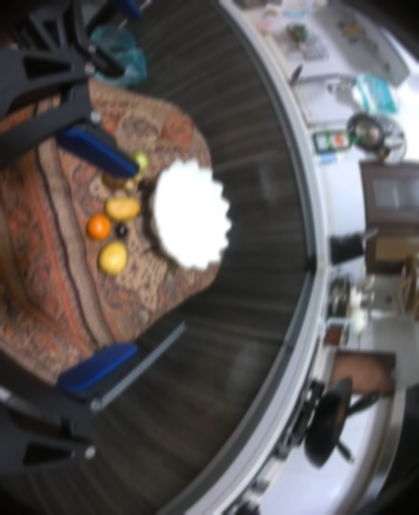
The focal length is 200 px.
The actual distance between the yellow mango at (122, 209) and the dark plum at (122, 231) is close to 45 millimetres.
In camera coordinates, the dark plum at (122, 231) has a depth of 384 millimetres.
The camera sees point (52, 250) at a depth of 282 millimetres.
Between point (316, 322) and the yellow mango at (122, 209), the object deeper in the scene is point (316, 322).
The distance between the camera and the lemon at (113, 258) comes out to 340 millimetres.
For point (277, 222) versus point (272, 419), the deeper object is point (277, 222).
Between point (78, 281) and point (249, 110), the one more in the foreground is point (78, 281).
